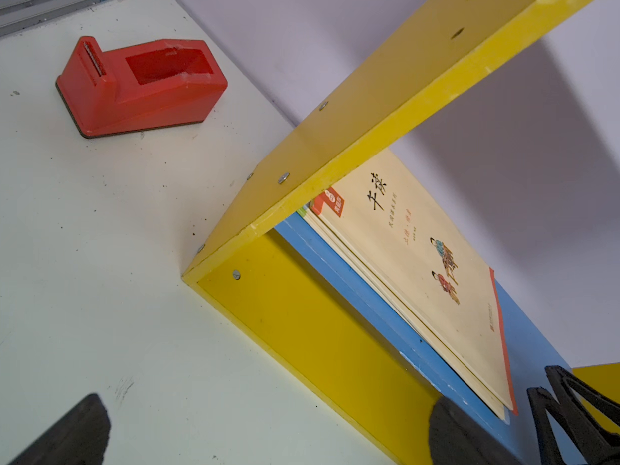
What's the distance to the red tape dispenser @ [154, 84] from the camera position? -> 31.8 centimetres.
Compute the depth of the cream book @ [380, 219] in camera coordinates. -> 29.0 centimetres.
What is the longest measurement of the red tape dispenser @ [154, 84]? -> 15.6 centimetres.
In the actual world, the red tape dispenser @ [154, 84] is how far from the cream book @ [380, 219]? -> 23.9 centimetres.
